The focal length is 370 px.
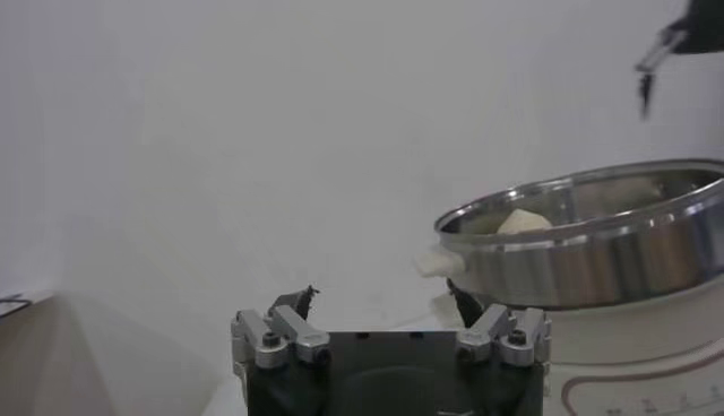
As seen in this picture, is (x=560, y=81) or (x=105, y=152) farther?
(x=560, y=81)

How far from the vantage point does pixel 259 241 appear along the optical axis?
67.5 centimetres

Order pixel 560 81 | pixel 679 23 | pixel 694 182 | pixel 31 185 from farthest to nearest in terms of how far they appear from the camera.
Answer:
pixel 560 81 > pixel 31 185 > pixel 679 23 > pixel 694 182

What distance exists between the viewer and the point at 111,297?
2.128ft

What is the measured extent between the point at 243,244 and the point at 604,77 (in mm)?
755

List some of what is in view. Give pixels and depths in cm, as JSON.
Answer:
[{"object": "steamer", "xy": [588, 242], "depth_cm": 28.6}]

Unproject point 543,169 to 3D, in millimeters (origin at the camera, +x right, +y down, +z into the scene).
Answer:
(351, -79, 723)

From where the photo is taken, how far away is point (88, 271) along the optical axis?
2.093ft

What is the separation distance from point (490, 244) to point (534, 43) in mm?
543

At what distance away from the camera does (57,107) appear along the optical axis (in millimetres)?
602

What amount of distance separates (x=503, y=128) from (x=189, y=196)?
23.21 inches

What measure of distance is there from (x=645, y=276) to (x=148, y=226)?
2.272 feet

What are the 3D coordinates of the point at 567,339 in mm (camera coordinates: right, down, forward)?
(167, 107, 304)

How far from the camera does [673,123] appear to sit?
0.73 meters

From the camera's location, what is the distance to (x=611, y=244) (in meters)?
0.28

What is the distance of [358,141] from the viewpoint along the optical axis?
0.68 metres

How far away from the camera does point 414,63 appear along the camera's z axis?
2.211 ft

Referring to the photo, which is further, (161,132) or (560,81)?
(560,81)
